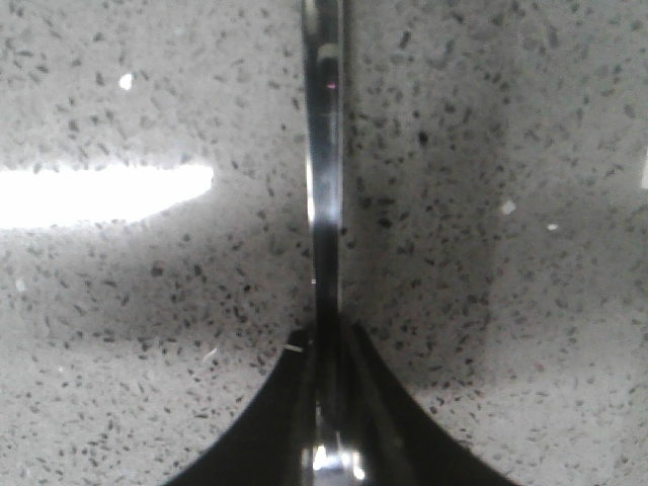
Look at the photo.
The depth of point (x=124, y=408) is five inches.
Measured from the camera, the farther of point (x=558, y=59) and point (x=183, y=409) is point (x=183, y=409).
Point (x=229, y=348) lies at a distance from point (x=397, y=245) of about two inches.
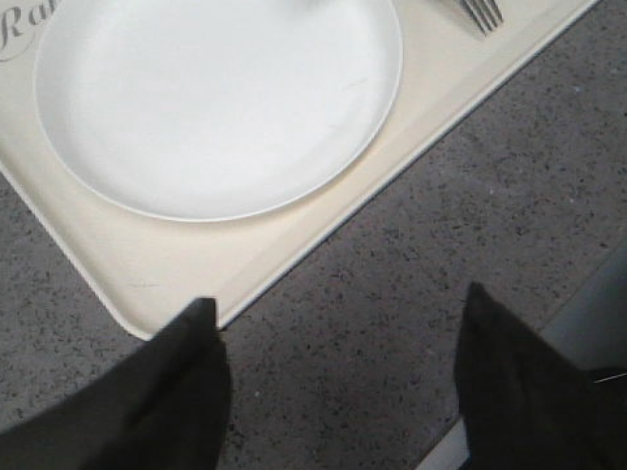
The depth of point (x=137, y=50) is fourteen inches.
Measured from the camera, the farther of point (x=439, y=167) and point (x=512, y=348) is point (x=439, y=167).
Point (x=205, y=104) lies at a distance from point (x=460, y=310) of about six inches.
